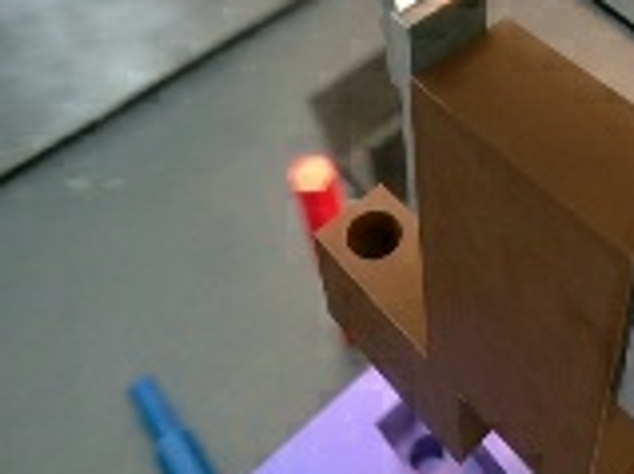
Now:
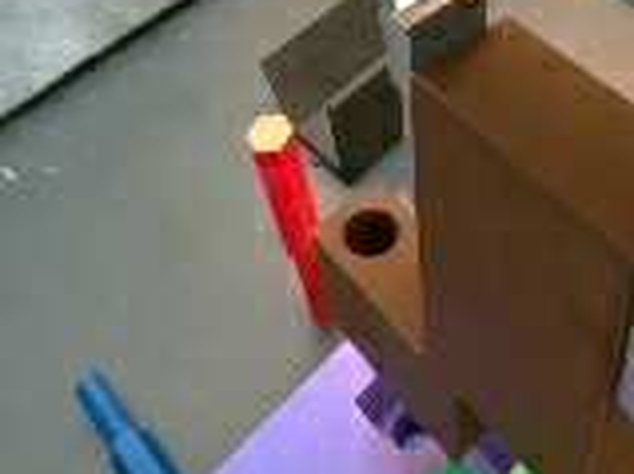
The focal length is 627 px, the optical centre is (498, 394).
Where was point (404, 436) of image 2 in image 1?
[419, 459]
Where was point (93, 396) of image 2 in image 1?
[142, 397]
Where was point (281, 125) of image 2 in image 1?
[323, 169]
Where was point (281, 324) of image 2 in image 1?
[314, 345]
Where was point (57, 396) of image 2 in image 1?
[111, 393]
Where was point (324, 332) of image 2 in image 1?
[352, 358]
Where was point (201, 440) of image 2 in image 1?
[236, 446]
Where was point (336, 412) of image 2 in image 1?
[359, 432]
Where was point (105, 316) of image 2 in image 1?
[156, 323]
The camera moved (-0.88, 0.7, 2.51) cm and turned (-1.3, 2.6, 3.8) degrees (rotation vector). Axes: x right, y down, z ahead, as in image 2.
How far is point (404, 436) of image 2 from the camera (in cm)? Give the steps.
Same point in image 1: (419, 459)
Lens distortion: small, but non-square pixels can throw off triangulation
Depth: about 30.4 cm
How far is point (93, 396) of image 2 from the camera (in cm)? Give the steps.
Same point in image 1: (142, 397)
Lens distortion: small
Corrected for the turn = (142, 397) rotated by (1.3, -2.6, -3.8) degrees = (104, 408)
Shift in y = 408 - 396 = 12 px
Pixels from centre = 408 - 394 = 14 px
Depth = (focal length * move down - pixels from centre * move ahead) / shift = (627 * 0.7 - 14 * 2.51) / 12 = (438.9 - 35.14) / 12 = 403.76 / 12 = 33.6 cm
